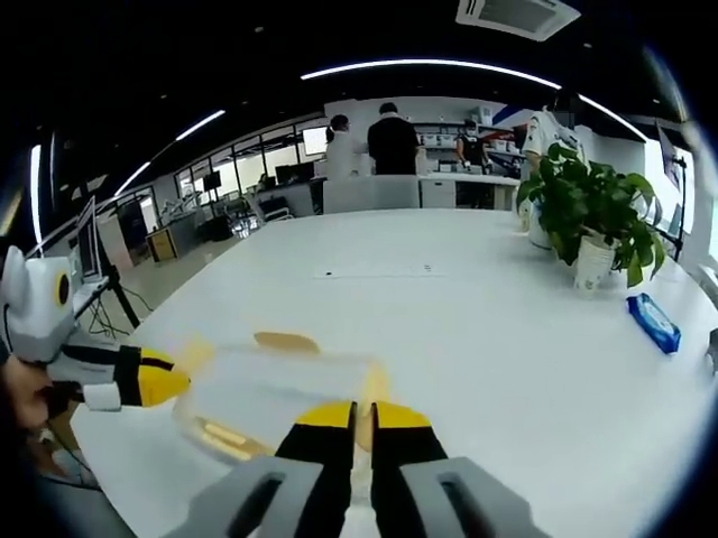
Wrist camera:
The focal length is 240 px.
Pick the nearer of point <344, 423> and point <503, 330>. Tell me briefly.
Going with point <344, 423>.
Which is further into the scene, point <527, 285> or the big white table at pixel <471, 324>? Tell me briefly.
Point <527, 285> is deeper.
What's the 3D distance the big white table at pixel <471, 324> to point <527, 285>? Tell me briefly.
About 18.8 centimeters apart.
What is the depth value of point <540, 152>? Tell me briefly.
Depth: 78.2 centimeters.
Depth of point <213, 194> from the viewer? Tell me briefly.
Estimated at 363.4 centimeters.
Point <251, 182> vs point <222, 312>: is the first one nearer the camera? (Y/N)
N
